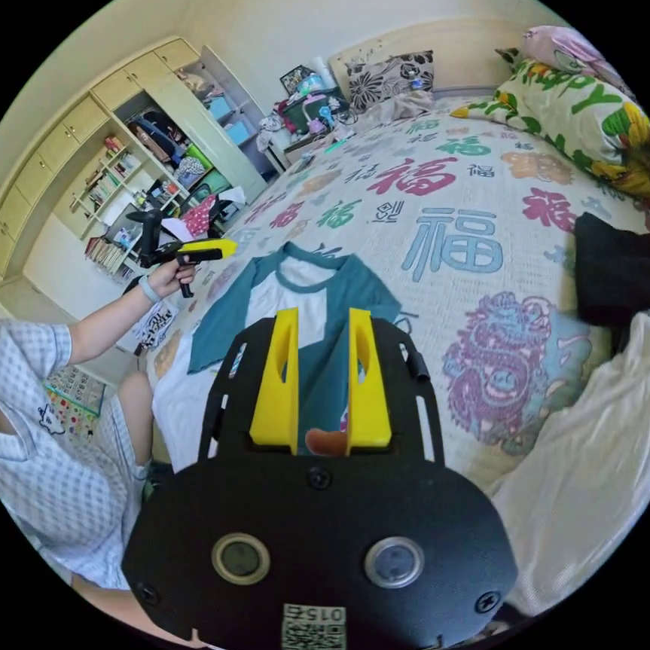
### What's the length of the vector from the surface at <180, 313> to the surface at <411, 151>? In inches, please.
approx. 33.8 inches

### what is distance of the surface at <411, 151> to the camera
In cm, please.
approx. 42.1 centimeters

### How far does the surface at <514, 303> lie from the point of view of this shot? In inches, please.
approx. 6.4 inches

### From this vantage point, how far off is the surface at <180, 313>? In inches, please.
approx. 24.2 inches

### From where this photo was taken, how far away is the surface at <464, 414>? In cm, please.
approx. 14.7 centimeters

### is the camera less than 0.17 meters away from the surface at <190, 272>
no

